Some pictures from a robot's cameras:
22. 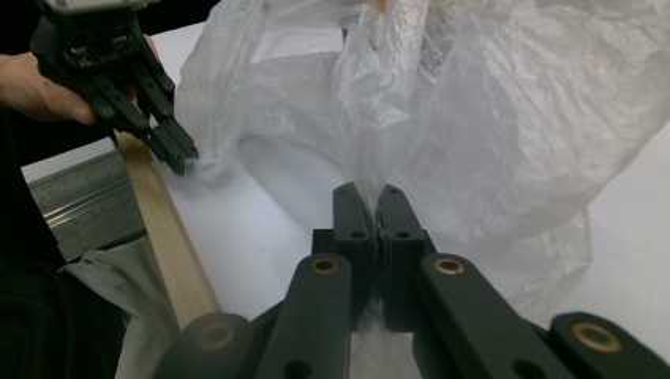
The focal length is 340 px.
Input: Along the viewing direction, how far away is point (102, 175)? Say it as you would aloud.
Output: One hundred thirty-six centimetres
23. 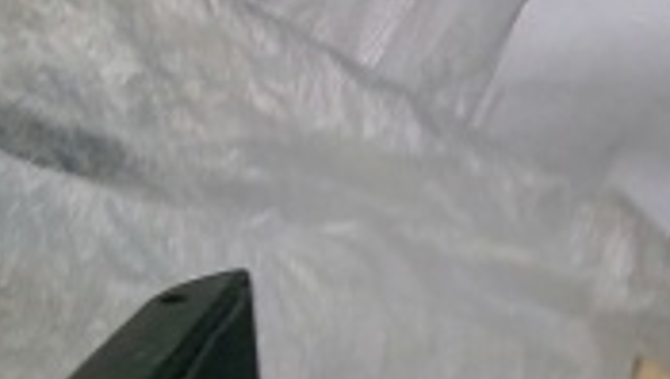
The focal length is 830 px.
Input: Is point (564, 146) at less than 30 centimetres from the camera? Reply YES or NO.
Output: NO
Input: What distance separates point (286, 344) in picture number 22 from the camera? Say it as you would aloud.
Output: Five centimetres
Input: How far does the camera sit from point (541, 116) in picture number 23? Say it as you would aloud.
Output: Thirty-nine centimetres
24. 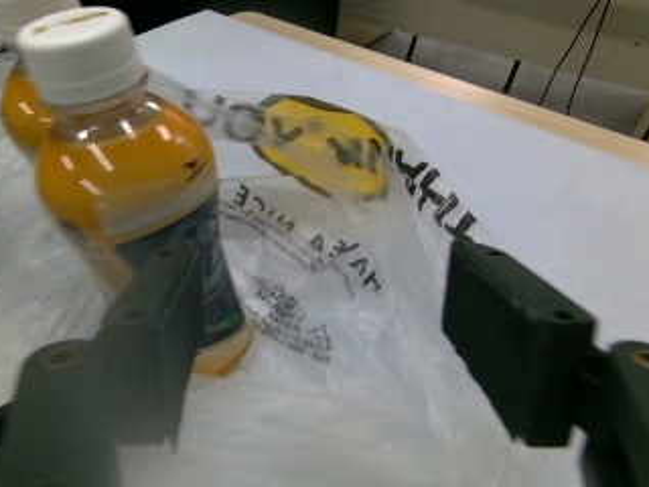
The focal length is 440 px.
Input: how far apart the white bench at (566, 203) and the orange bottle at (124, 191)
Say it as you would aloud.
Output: Twenty-nine centimetres
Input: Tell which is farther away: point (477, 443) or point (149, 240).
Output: Point (477, 443)
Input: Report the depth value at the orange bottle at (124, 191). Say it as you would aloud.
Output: Thirteen centimetres
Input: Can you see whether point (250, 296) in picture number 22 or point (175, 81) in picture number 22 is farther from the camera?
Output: Point (175, 81) in picture number 22
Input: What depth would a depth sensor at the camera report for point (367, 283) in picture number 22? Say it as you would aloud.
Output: Eight centimetres
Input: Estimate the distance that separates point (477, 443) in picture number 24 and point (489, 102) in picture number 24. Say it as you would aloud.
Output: Thirty-three centimetres
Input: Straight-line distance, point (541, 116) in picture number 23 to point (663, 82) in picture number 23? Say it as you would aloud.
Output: Eight centimetres
